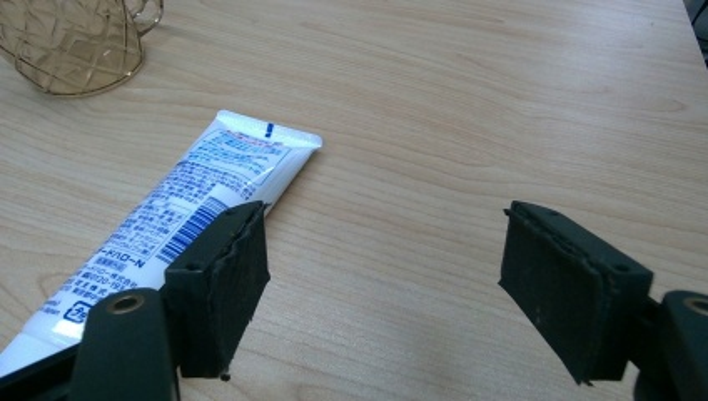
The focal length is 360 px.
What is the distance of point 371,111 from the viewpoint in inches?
8.39

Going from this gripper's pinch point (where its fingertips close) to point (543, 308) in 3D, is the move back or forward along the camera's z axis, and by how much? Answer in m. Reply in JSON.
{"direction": "back", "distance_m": 0.032}

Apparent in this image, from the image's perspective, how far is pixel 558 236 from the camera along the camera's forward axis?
0.08 meters

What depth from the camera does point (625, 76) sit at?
237mm

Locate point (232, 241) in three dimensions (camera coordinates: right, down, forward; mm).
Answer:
(-26, 9, 78)

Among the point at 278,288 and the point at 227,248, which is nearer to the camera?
the point at 227,248

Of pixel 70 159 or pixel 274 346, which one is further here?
pixel 70 159

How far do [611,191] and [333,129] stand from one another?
0.482ft

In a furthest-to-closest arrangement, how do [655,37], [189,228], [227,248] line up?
[655,37]
[189,228]
[227,248]

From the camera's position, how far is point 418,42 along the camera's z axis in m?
0.26

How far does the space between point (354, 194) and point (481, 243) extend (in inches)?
2.47

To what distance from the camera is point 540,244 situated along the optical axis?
0.265ft

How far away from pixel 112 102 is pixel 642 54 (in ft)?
1.15

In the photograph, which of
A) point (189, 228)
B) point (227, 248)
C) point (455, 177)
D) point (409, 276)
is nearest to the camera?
point (227, 248)

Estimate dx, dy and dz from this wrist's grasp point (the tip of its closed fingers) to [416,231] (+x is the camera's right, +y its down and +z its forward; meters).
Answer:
(0.020, 0.008, 0.054)

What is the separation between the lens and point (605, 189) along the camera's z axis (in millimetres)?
181

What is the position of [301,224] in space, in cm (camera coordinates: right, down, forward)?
(-2.4, 1.1, 16.7)

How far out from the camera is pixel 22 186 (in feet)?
0.58

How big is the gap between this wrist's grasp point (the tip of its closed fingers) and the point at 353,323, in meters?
0.05

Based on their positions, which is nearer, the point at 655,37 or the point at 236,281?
the point at 236,281

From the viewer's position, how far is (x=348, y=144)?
0.20m

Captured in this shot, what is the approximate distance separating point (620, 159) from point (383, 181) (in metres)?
0.13

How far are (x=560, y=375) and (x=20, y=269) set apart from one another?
0.22m

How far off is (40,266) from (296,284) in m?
0.11

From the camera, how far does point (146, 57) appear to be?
0.796 feet

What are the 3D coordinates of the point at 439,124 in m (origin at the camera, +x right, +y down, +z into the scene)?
(0.049, -0.043, 0.207)

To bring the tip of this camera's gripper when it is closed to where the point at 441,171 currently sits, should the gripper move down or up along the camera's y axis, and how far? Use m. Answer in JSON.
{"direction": "up", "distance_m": 0.021}
